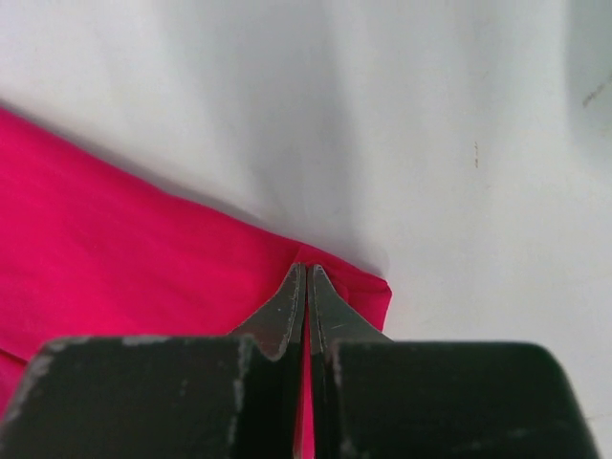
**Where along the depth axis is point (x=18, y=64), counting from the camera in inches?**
6.1

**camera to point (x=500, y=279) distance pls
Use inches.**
5.9

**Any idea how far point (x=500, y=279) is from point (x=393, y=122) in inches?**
3.0

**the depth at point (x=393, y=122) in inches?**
5.4

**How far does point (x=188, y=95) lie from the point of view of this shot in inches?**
5.8

